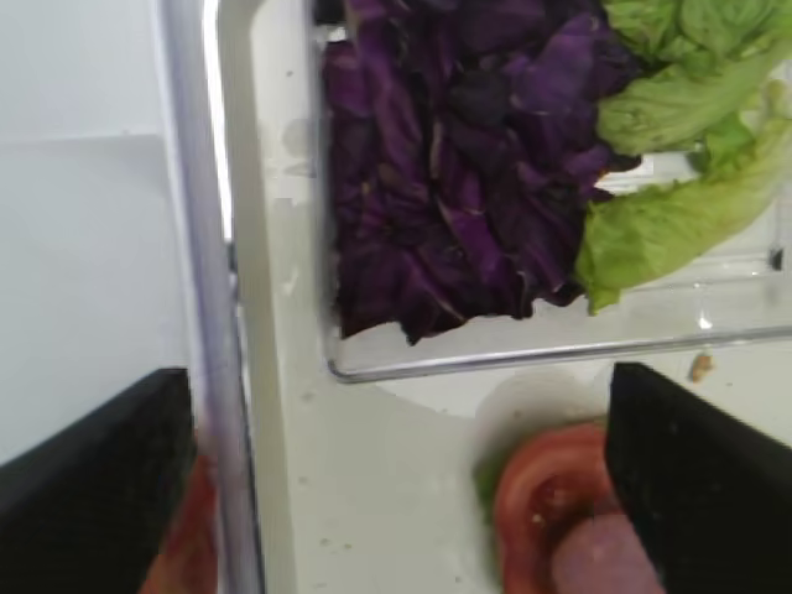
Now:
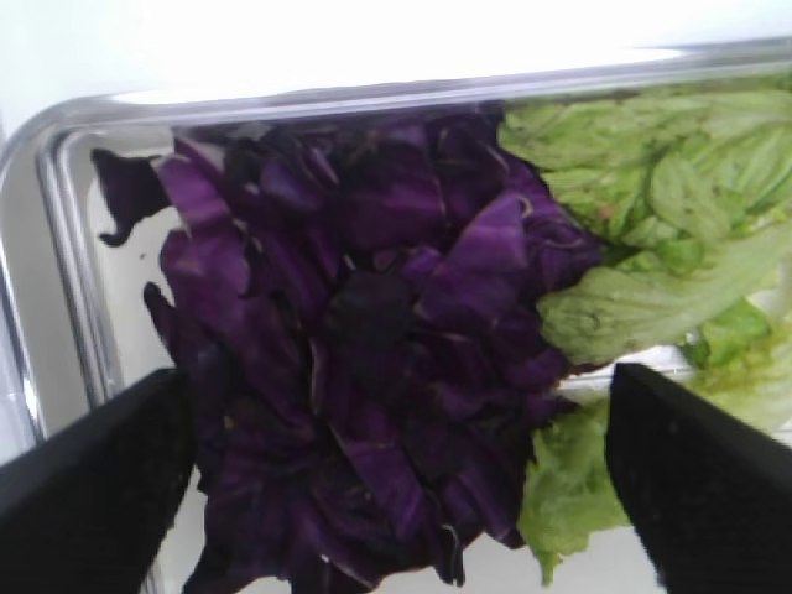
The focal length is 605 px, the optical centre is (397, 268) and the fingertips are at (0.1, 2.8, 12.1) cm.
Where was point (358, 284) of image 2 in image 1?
[472, 77]
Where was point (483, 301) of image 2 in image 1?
[560, 95]
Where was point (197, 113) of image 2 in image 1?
out of view
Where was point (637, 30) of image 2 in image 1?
out of view
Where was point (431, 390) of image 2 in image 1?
[515, 167]
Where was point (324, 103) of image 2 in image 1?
out of view
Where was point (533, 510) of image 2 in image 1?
[590, 250]
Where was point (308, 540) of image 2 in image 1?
[416, 284]
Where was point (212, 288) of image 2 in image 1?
[365, 78]
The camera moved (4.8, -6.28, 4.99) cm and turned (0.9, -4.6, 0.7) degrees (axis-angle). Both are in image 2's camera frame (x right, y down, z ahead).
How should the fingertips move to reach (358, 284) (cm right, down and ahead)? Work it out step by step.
Same point in image 1: (472, 77)
Lens distortion: small
With the camera's turn undone = (472, 77) rotated by (-0.9, 4.6, -0.7) degrees = (519, 84)
Disparity in y = 84 − 284 = -200 px
Pixels from centre = 84 − 268 = -184 px
Depth = (focal length × move down − pixels from centre × move ahead) ÷ disparity = (605 × (-6.28) − (-184) × 4.99) ÷ (-200) = (-3799.4 − (-918.16)) ÷ (-200) = -2881.24 ÷ (-200) = 14.4 cm
Right of the camera = (x − centre x) × depth ÷ focal length = (358 − 397) × 14.4 ÷ 605 = -0.9 cm
Down from the camera = (y − centre y) × depth ÷ focal length = (284 − 268) × 14.4 ÷ 605 = 0.4 cm
Offset = (right, down, depth) − fingertips = (-0.9, 0.4, 14.4) − (0.1, 2.8, 12.1) = (-1.0, -2.4, 2.3) cm
Between the fingers? no
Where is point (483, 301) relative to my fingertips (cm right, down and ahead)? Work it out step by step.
Same point in image 1: (560, 95)
Lens distortion: small
With the camera's turn undone = (560, 95) rotated by (-0.9, 4.6, -0.7) degrees = (610, 99)
Disparity in y = 99 − 301 = -202 px
Pixels from centre = 99 − 268 = -169 px
Depth = (focal length × move down − pixels from centre × move ahead) ÷ disparity = (605 × (-6.28) − (-169) × 4.99) ÷ (-202) = (-3799.4 − (-843.31)) ÷ (-202) = -2956.09 ÷ (-202) = 14.6 cm
Right of the camera = (x − centre x) × depth ÷ focal length = (483 − 397) × 14.6 ÷ 605 = 2.1 cm
Down from the camera = (y − centre y) × depth ÷ focal length = (301 − 268) × 14.6 ÷ 605 = 0.8 cm
Offset = (right, down, depth) − fingertips = (2.1, 0.8, 14.6) − (0.1, 2.8, 12.1) = (2.0, -2.0, 2.5) cm
Between the fingers? no
